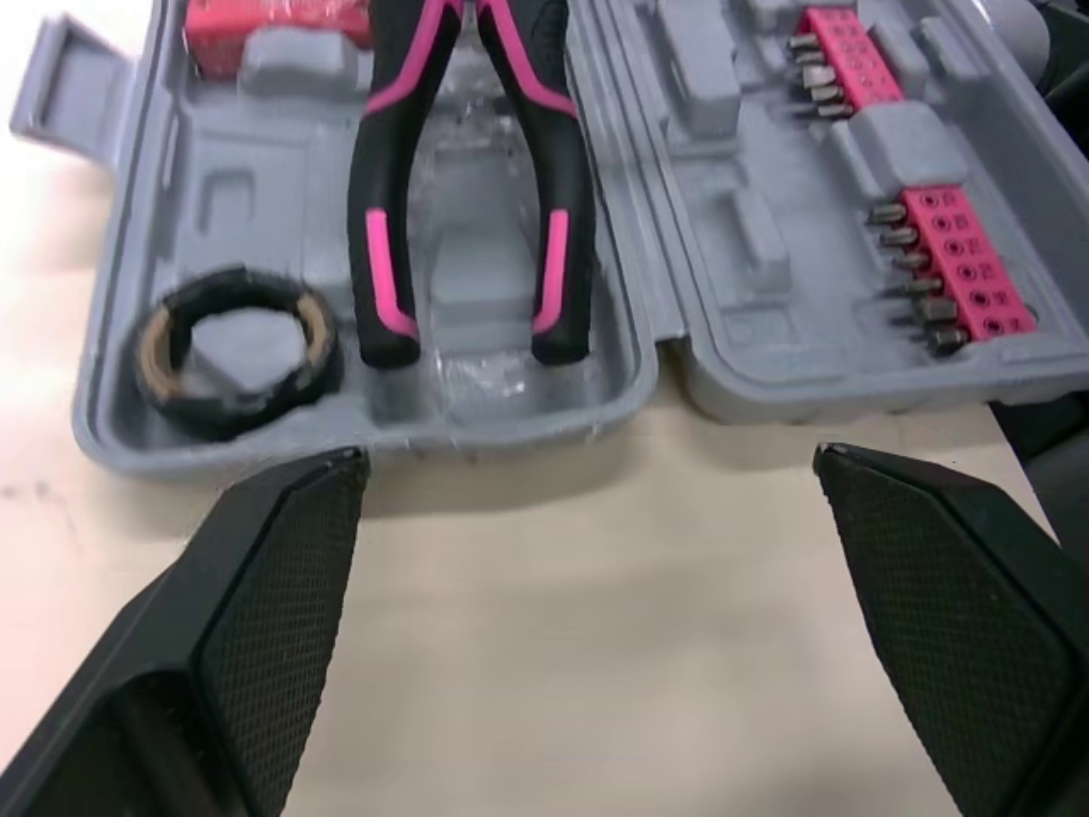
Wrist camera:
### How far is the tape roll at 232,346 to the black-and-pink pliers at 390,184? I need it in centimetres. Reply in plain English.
The vector from the tape roll at 232,346 to the black-and-pink pliers at 390,184 has a length of 5.3 centimetres.

